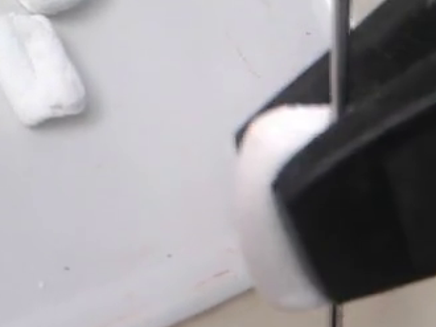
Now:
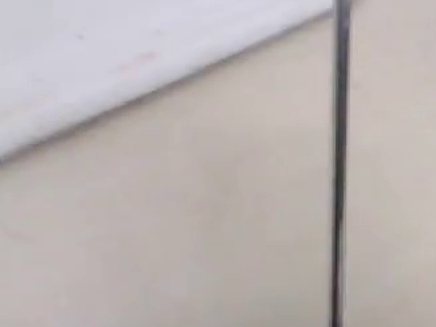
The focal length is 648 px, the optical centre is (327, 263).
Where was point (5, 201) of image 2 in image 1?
out of view
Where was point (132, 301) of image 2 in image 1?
out of view
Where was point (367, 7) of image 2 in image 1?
hidden
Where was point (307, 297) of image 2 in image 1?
out of view
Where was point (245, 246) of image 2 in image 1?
out of view
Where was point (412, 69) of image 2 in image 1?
out of view
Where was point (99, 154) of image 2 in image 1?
out of view
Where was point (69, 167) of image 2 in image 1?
out of view
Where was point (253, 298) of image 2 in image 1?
out of view
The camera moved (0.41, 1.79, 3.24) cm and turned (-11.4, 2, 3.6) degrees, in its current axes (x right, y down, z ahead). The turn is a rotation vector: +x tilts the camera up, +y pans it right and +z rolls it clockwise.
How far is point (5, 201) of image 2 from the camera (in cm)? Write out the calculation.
Same point in image 1: out of view, so can't triangulate
Estimated depth ≈ 14.6 cm
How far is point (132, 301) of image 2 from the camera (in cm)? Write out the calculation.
Same point in image 1: out of view, so can't triangulate
Estimated depth ≈ 16.5 cm
